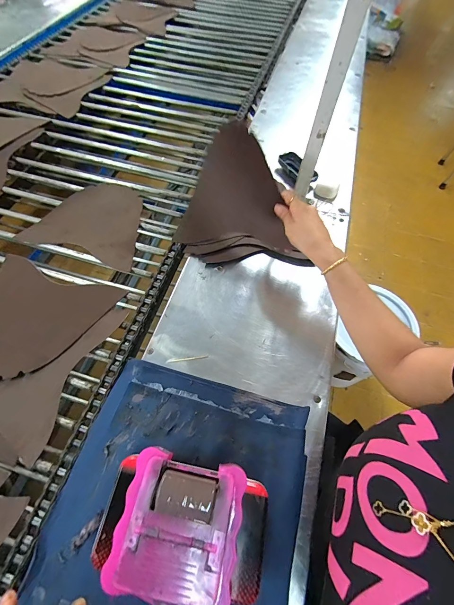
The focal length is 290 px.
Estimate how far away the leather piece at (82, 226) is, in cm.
62.8
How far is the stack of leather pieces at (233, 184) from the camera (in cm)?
50.4
